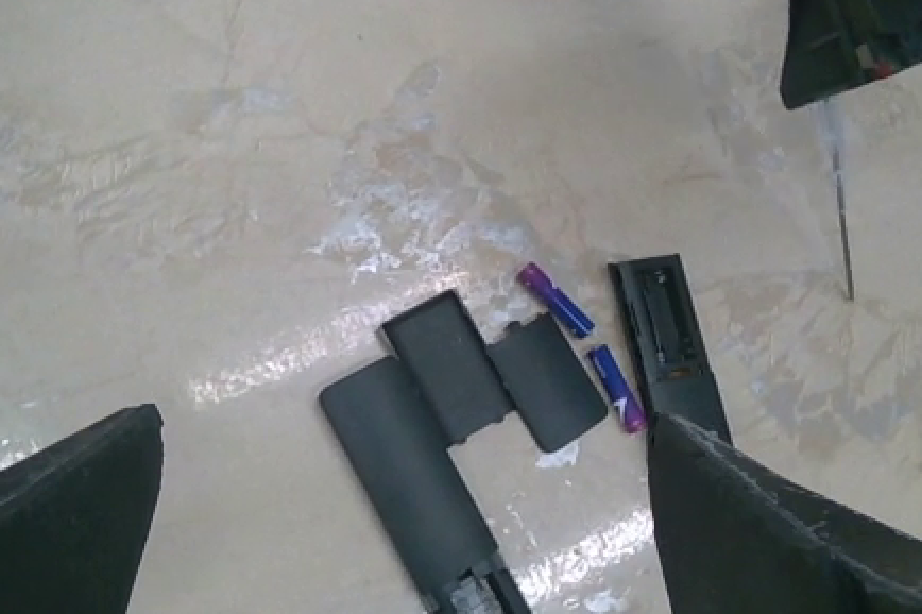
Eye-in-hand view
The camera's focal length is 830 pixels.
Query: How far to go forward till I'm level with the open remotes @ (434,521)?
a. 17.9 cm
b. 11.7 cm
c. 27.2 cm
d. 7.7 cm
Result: d.
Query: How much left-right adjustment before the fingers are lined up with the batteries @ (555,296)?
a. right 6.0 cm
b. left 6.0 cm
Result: a.
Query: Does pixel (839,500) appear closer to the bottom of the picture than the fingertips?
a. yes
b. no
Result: a.
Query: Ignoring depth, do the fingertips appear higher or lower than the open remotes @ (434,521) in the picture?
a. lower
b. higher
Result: b.
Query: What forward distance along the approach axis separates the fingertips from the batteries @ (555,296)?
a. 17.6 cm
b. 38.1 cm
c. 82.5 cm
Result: a.
